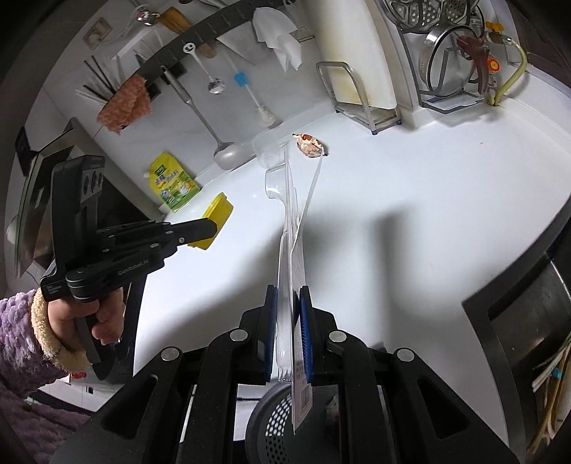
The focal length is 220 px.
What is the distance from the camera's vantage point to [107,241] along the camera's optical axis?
0.511 feet

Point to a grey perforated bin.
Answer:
(275,421)

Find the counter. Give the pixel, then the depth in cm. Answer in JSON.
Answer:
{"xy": [249, 238], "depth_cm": 38.7}

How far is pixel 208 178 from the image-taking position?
0.640m

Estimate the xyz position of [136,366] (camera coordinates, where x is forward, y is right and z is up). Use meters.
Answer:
(0.332, -0.321, -0.262)

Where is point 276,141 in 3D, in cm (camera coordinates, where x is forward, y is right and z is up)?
(51.2, -2.6, 25.6)

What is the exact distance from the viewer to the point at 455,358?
0.471ft

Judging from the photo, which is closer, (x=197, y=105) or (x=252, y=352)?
(x=252, y=352)

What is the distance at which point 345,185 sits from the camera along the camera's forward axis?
353 millimetres

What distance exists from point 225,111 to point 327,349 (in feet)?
2.027

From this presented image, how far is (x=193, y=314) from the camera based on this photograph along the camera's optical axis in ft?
1.122

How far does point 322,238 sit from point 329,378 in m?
0.254

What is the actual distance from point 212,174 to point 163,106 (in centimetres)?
27.0

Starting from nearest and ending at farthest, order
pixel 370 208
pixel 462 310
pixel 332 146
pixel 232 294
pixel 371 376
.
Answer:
1. pixel 371 376
2. pixel 462 310
3. pixel 370 208
4. pixel 232 294
5. pixel 332 146

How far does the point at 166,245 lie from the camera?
16.2cm

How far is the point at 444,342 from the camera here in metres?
0.159

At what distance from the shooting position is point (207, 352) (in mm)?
67

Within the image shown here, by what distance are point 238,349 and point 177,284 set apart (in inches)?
16.01

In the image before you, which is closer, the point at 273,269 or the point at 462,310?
the point at 462,310
